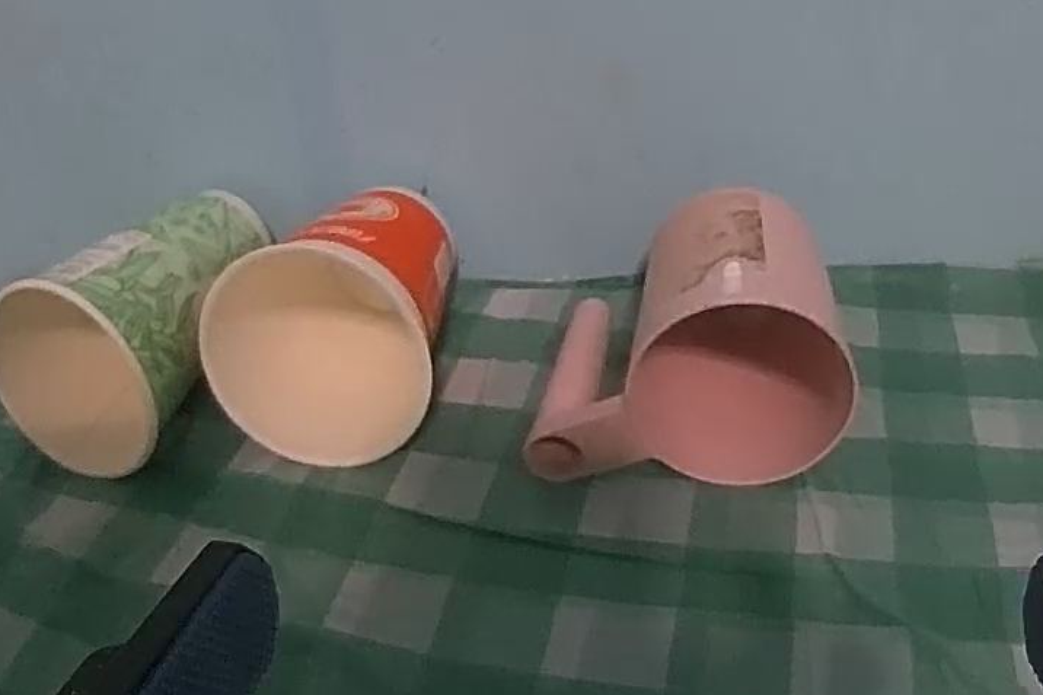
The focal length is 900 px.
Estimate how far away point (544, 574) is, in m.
0.271
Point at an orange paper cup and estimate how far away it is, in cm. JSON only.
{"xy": [322, 327], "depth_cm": 36.1}
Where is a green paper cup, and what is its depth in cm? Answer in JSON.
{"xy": [95, 308], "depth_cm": 27.0}
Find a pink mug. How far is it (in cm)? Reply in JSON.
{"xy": [743, 386], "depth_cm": 33.8}
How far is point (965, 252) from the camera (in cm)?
40.9
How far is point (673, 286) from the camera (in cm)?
29.1
